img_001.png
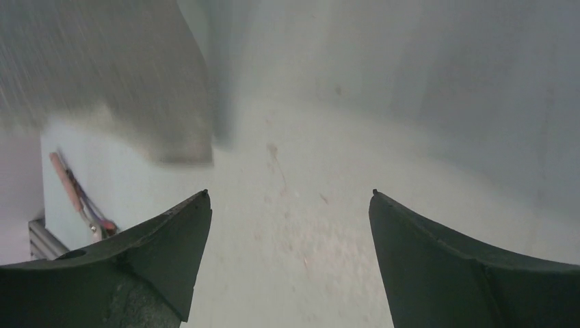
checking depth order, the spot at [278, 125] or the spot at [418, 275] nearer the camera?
The spot at [418, 275].
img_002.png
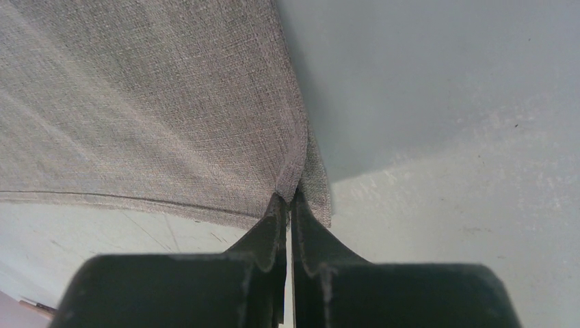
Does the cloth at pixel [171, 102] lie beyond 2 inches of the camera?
Yes.
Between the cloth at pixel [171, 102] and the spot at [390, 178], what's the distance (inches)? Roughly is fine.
4 inches.
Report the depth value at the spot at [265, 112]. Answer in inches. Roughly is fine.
5 inches.
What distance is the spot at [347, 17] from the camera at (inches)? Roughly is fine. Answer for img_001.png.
7 inches.
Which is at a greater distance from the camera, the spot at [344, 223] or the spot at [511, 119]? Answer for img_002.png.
The spot at [344, 223].
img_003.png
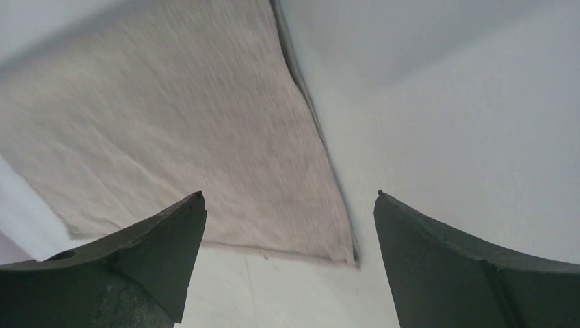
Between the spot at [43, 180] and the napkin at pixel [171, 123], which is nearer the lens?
The napkin at pixel [171, 123].
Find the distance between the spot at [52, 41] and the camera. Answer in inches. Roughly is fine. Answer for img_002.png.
5 inches.
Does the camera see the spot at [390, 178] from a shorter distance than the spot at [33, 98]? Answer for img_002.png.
Yes.
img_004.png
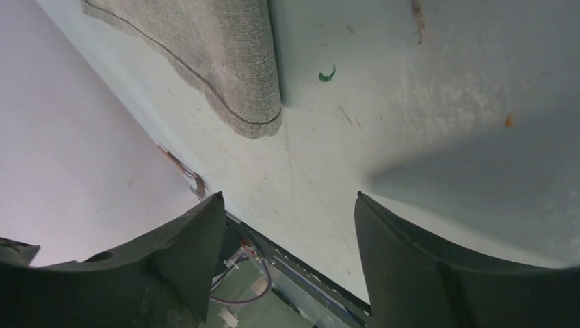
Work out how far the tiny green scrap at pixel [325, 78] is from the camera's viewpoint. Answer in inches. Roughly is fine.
5 inches.
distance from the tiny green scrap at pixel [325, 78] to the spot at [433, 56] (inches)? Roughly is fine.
2 inches.
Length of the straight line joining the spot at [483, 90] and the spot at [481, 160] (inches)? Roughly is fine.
1 inch.
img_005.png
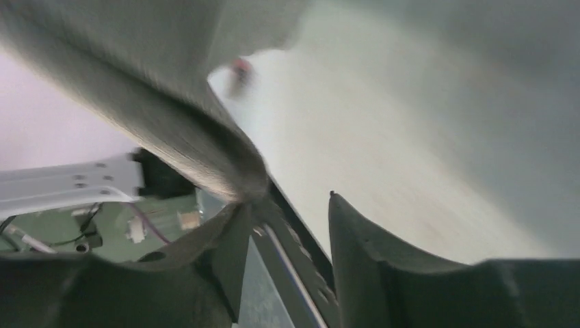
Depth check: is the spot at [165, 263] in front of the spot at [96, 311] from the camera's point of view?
No.
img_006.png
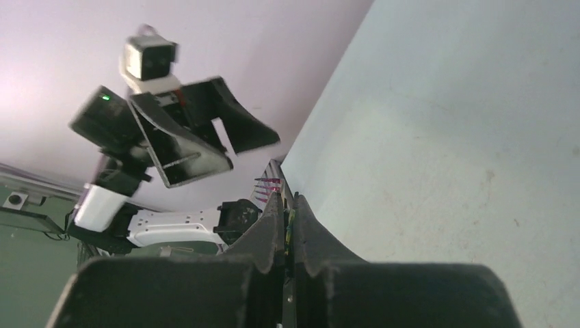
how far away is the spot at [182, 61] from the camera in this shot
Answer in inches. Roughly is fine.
28 inches.
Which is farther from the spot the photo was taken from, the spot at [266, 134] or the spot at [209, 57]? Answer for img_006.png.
The spot at [209, 57].
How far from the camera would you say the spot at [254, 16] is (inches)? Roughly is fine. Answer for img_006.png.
28 inches.
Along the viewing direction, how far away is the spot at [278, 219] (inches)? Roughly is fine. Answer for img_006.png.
4 inches.
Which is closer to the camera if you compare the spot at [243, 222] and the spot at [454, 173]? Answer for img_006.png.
The spot at [454, 173].
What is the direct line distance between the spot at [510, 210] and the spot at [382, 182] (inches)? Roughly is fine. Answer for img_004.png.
2 inches.
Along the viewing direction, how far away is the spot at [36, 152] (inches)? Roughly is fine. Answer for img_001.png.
23 inches.
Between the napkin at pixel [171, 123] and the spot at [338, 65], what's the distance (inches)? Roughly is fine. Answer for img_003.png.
6 inches.
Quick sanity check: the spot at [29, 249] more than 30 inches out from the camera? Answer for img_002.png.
No.
